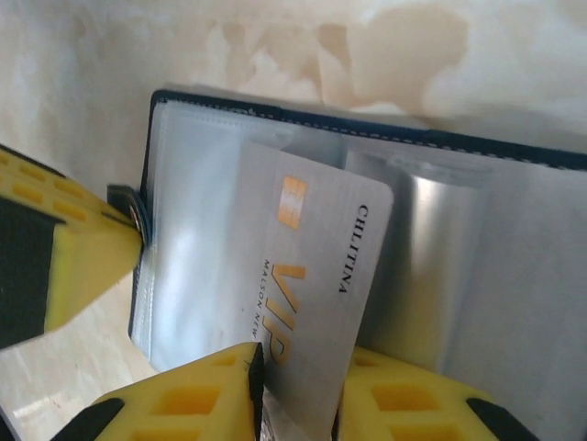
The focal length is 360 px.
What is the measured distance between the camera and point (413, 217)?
8.2 cm

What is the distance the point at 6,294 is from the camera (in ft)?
0.32

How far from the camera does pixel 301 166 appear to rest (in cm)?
8.2

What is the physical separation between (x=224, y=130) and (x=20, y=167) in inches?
2.74

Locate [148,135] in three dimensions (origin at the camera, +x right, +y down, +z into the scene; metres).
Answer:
(-0.058, -0.035, 0.142)

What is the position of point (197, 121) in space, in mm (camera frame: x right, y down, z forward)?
(-33, -35, 125)

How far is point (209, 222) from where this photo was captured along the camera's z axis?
4.87 inches

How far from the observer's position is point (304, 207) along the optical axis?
0.08 meters

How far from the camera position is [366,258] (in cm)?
6.8

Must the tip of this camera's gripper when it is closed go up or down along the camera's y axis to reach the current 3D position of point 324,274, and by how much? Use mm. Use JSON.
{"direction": "up", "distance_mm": 25}

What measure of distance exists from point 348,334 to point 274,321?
22 mm

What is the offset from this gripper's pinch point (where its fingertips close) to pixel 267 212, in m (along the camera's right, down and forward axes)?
(-0.008, -0.039, 0.007)

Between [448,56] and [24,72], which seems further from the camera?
[24,72]

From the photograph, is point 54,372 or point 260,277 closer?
point 260,277

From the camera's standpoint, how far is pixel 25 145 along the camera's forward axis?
20.3cm

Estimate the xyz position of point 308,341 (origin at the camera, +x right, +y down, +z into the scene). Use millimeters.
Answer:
(3, 25, 78)

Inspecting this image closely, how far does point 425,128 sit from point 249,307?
0.07 meters

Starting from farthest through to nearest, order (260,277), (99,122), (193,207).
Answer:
1. (99,122)
2. (193,207)
3. (260,277)

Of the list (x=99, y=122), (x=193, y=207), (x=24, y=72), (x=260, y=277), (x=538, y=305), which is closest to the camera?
(x=538, y=305)

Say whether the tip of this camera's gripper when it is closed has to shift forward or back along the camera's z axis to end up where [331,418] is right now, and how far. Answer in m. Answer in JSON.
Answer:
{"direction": "back", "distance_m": 0.019}

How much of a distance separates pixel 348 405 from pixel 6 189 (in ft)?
0.34

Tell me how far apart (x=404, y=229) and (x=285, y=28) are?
68 mm

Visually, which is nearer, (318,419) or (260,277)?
(318,419)

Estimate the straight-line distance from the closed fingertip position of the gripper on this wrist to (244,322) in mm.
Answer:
21

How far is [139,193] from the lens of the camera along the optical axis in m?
0.15

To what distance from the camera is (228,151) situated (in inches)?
4.62

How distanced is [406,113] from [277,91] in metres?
0.04
